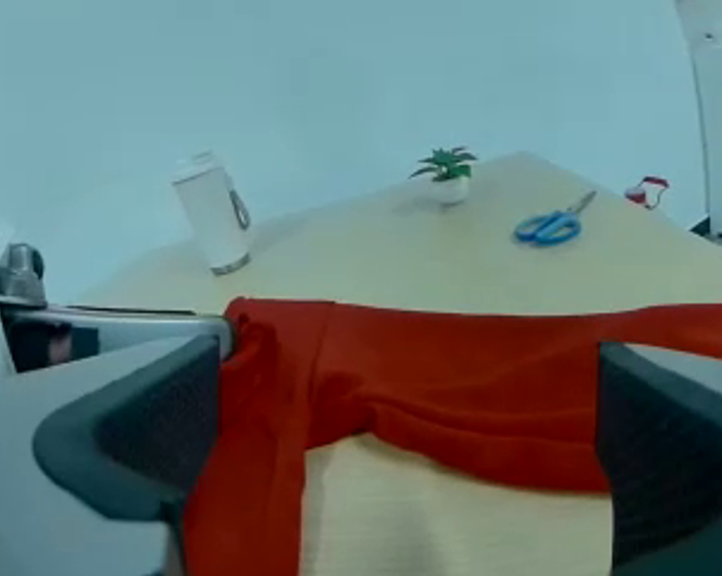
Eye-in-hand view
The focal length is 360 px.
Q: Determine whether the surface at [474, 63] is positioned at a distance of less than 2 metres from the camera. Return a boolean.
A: true
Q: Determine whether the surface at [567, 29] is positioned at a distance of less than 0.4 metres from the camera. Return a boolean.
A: false
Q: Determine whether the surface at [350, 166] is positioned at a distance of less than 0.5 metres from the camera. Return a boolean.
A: false
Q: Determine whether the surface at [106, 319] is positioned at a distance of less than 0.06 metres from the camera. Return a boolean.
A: false
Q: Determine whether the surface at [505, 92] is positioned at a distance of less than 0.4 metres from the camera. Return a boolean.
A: false
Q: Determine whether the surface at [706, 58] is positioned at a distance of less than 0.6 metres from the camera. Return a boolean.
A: false
